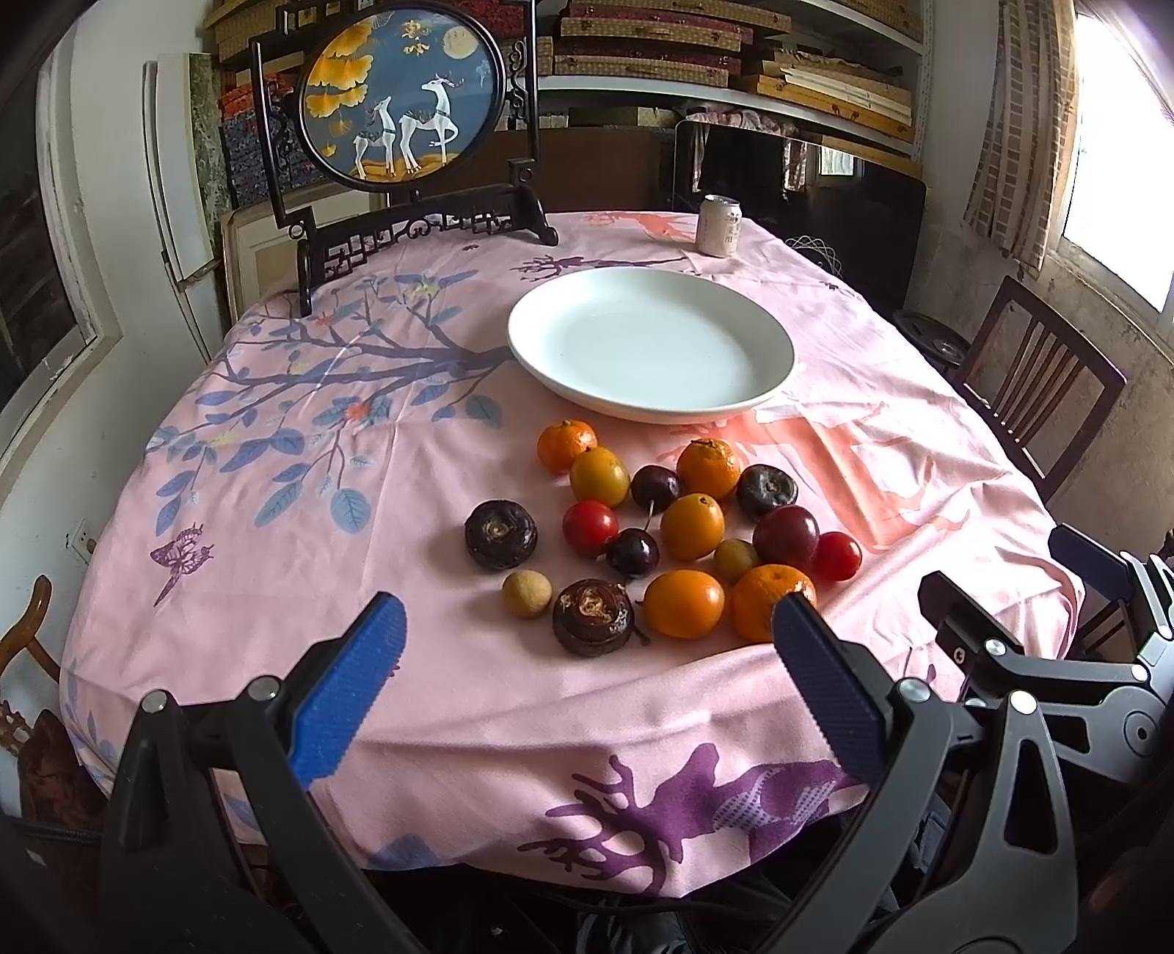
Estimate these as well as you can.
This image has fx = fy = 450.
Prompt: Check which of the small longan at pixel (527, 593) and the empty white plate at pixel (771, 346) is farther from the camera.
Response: The empty white plate

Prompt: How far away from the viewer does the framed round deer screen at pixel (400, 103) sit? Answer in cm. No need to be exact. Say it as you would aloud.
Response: Forty-two centimetres

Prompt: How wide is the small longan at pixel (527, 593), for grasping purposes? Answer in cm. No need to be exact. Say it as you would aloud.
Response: Three centimetres

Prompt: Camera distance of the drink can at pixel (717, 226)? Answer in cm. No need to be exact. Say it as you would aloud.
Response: Fifty-eight centimetres

